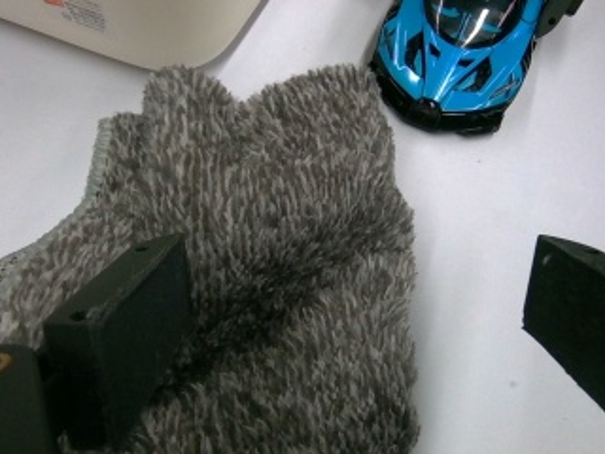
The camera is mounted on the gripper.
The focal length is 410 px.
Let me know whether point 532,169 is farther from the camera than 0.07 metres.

Yes.

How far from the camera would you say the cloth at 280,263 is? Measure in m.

Roughly 0.110 metres.

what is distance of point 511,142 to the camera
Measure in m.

Roughly 0.185 metres.

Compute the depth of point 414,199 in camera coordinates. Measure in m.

Roughly 0.172 metres.

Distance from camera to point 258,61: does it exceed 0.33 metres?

No.

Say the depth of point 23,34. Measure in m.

Roughly 0.196 metres.

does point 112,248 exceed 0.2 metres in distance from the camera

No.

